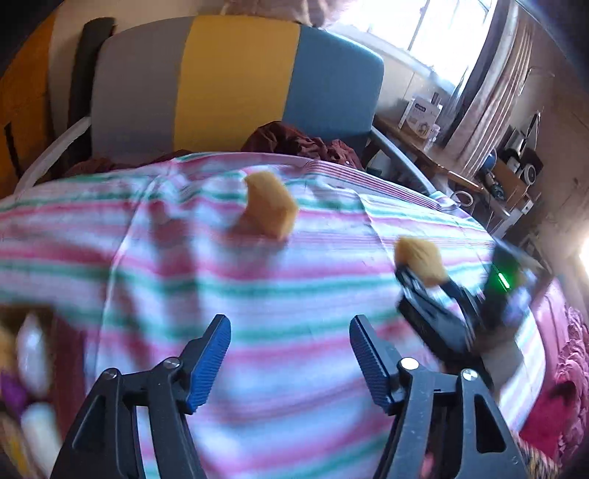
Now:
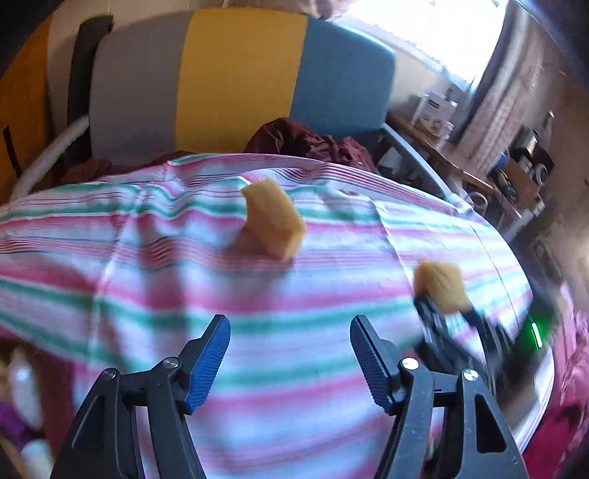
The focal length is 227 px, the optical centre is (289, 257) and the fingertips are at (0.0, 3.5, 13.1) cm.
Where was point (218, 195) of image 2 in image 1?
[222, 185]
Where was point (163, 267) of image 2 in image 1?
[173, 244]
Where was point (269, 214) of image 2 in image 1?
[268, 199]
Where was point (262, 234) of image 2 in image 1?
[260, 218]
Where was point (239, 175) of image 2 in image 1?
[239, 170]
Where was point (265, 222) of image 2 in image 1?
[264, 207]
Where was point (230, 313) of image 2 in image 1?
[235, 281]
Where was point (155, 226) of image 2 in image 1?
[165, 211]
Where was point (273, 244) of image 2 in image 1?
[270, 226]
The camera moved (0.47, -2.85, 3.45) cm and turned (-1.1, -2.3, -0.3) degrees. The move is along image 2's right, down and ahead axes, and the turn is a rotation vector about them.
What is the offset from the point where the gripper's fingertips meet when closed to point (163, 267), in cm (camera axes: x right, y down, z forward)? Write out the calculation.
In image 1: (173, 244)
Lens distortion: too large to triangulate
Depth by eye ~ 18.4 cm
Right of the camera ~ -11.5 cm
Down from the camera ~ 0.9 cm
Offset = (right, down, depth) - fingertips = (-11.5, 0.9, 18.4) - (0.0, 3.5, 13.1) = (-11.5, -2.6, 5.3) cm
Would closing now pinch that exact spot? no
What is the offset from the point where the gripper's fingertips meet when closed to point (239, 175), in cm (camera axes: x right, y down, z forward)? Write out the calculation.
In image 1: (239, 170)
Lens distortion: too large to triangulate
Depth by eye ~ 27.9 cm
Right of the camera ~ -6.7 cm
Down from the camera ~ -10.7 cm
Offset = (right, down, depth) - fingertips = (-6.7, -10.7, 27.9) - (0.0, 3.5, 13.1) = (-6.7, -14.2, 14.8) cm
Would closing now pinch that exact spot? no
